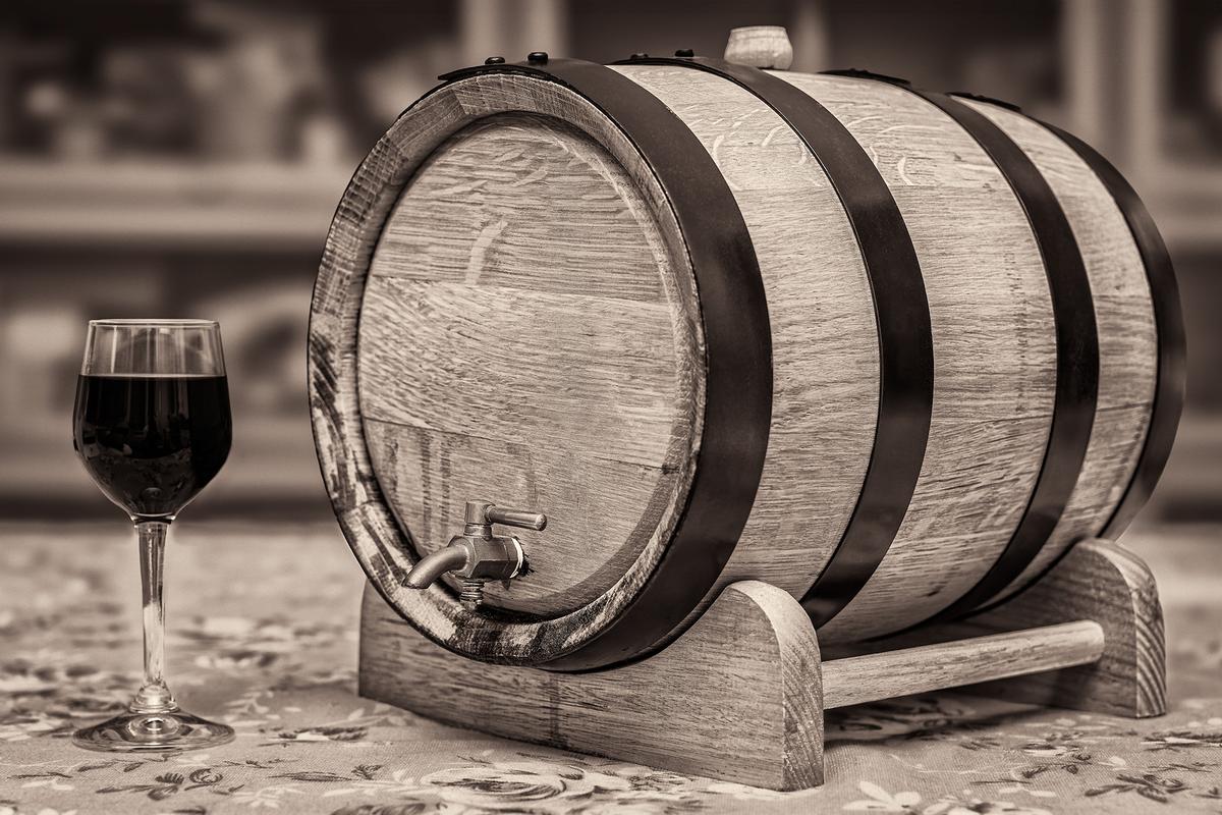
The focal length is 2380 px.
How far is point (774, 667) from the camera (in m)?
1.135
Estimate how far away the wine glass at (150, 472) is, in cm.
107.7
